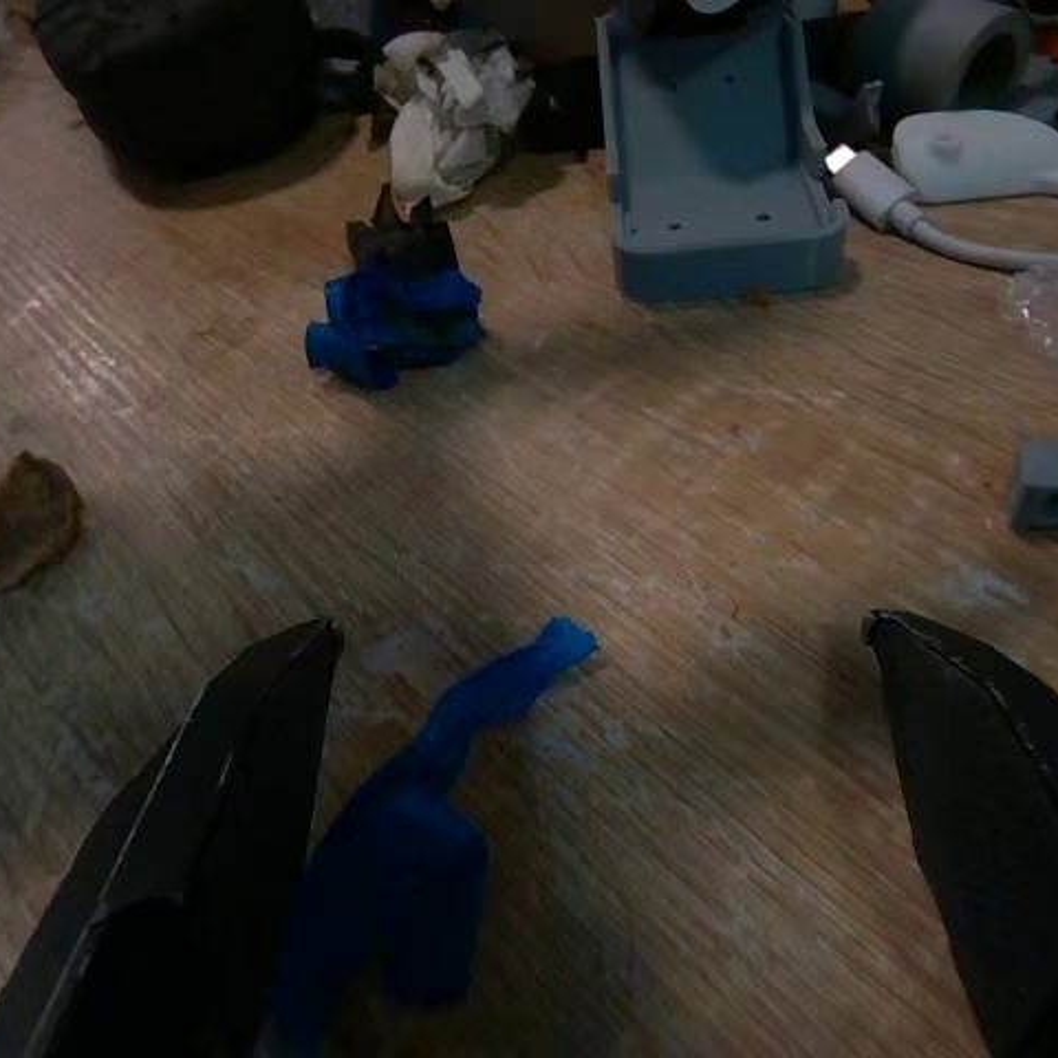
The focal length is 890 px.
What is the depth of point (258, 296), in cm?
20.9
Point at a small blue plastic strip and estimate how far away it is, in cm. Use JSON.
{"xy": [426, 805], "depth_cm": 10.5}
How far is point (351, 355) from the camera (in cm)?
16.8
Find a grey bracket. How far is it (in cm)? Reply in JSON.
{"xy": [715, 155], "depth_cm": 19.5}
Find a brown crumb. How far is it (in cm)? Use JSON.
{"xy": [27, 516], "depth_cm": 15.4}
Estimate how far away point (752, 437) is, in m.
0.149
